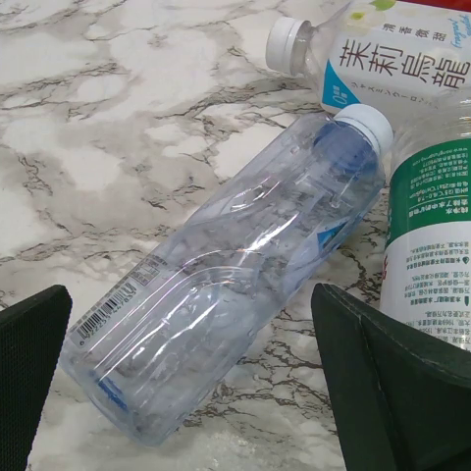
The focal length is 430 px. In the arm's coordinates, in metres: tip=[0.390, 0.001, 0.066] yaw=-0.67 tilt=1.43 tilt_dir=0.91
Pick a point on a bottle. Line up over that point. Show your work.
Bottle: at (155, 343)
Where the gripper would land: (195, 310)
Error right in the picture ~ -0.015 m
Error up in the picture ~ -0.012 m
Picture right, in the arm's axes = (cos(yaw), sin(yaw)) = (cos(-0.67), sin(-0.67)) = (0.784, -0.621)
Picture up, in the arm's axes = (-sin(yaw), cos(yaw)) = (0.621, 0.784)
Move = error right * picture right + error up * picture up = -0.015 * (0.784, -0.621) + (-0.012) * (0.621, 0.784) = (-0.019, 0.000) m
New position = tip + move = (0.390, 0.001) + (-0.019, 0.000) = (0.371, 0.001) m
Distance to move = sqrt((-0.019)**2 + 0.000**2) = 0.019 m
Lined up before moving (within 0.02 m)? 0.019 < 0.02, so yes
